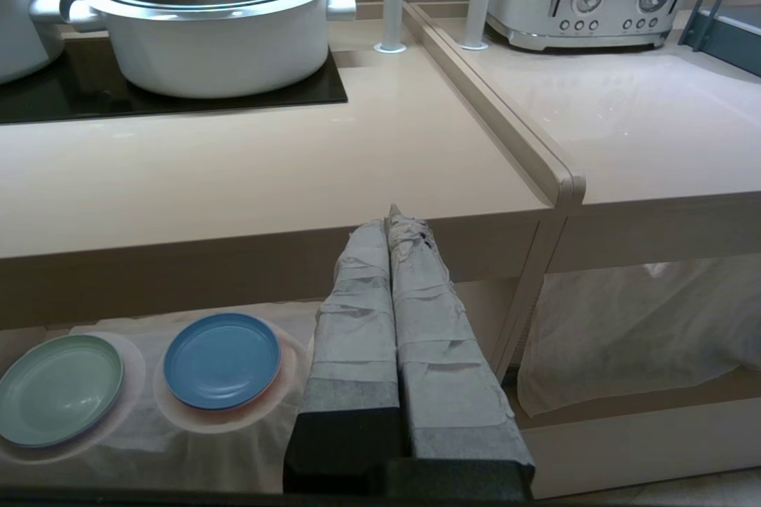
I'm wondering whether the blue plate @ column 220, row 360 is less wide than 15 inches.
Yes
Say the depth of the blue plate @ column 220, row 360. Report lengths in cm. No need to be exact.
I'd say 78 centimetres.
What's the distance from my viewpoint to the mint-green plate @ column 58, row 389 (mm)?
The mint-green plate @ column 58, row 389 sits about 739 millimetres away.
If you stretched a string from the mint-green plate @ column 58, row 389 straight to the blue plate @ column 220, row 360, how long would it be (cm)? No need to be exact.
Somewhere around 26 centimetres.
